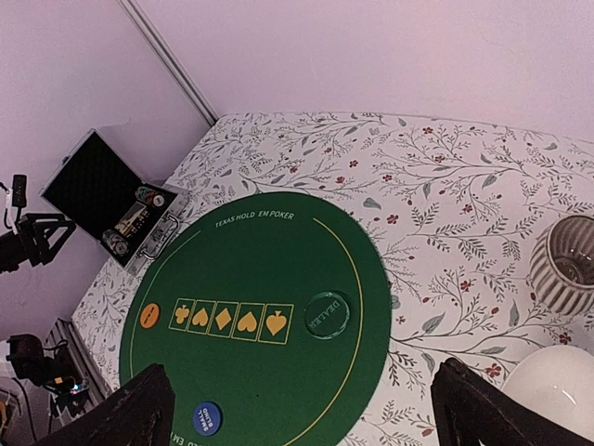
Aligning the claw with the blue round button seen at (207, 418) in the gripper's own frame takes 12.1 cm left and 29.8 cm down.
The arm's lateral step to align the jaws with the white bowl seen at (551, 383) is 25.0 cm right.
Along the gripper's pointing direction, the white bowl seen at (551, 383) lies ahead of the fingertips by 6.3 cm.
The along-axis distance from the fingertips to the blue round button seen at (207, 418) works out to 14.6 cm.
